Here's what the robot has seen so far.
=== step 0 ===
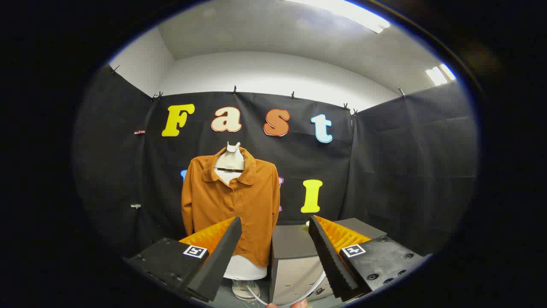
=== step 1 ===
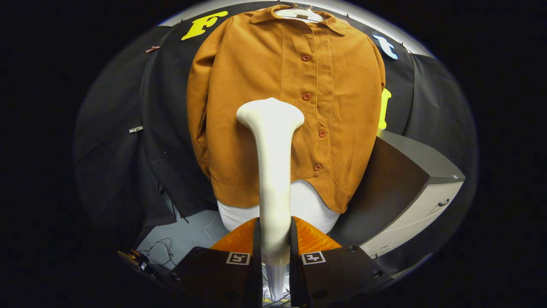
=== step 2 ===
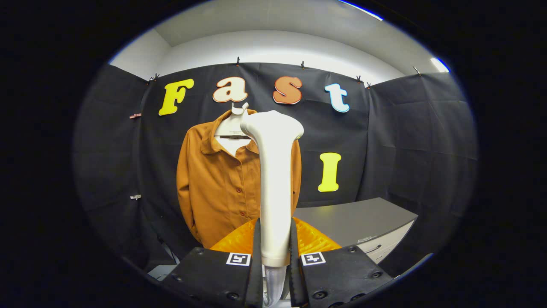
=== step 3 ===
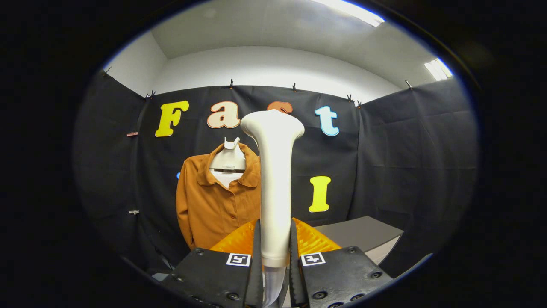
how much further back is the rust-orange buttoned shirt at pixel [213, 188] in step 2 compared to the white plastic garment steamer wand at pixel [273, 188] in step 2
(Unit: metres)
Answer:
around 0.292 m
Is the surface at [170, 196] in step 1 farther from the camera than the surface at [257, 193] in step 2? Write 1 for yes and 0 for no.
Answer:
1
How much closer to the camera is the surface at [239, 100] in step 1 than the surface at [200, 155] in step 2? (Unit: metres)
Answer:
0.187 m
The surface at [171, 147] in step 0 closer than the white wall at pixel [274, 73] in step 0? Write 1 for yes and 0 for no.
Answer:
1
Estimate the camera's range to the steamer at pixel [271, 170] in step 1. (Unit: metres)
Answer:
around 0.130 m
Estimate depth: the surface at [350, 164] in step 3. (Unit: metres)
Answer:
around 1.024 m
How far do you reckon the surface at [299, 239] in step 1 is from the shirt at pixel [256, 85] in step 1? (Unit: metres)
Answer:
around 0.261 m
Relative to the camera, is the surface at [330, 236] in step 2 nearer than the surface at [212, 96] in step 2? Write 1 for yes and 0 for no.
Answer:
1
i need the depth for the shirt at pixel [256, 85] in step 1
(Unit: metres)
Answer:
around 0.216 m
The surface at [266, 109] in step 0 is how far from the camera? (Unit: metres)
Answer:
around 1.044 m
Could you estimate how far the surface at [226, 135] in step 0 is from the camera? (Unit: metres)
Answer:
around 0.964 m
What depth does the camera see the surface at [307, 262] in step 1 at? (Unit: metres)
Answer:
around 0.057 m
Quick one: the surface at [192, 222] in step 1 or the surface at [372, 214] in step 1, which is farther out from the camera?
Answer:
the surface at [192, 222] in step 1
